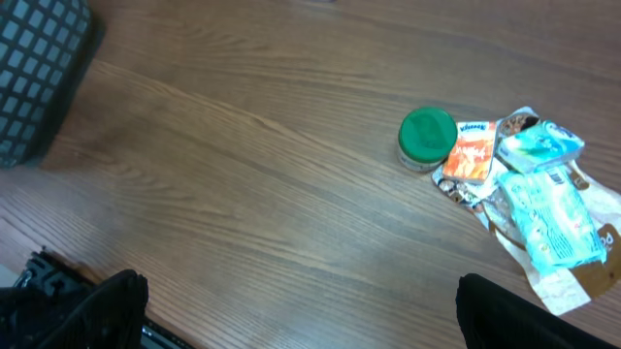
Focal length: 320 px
measured depth of point (232, 328) (inches): 18
closer to viewer point (92, 75) vs point (361, 197): point (361, 197)
point (361, 197)–point (232, 328) distance (inches): 11
larger camera distance point (404, 161) or point (44, 180): point (44, 180)
camera range to point (578, 57) (inches): 17
camera depth of point (257, 303) (inches): 18
Euclidean distance point (578, 57) to point (92, 75) (inches): 32
